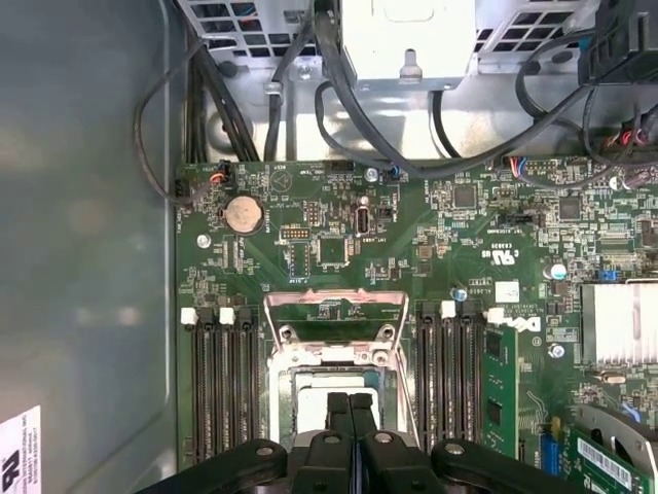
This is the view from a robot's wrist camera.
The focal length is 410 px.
[INFO] depth of point (607,373): 8.7 inches.
[INFO] front-most of the cpu cover at (336,310), point (367,89): Point (367,89).
[INFO] range to point (548,147): 9.3 inches.
[INFO] depth of point (60,275): 5.3 inches.
[INFO] point (84,259) z-depth: 5.9 inches.
[INFO] point (504,329) depth estimate: 7.8 inches.
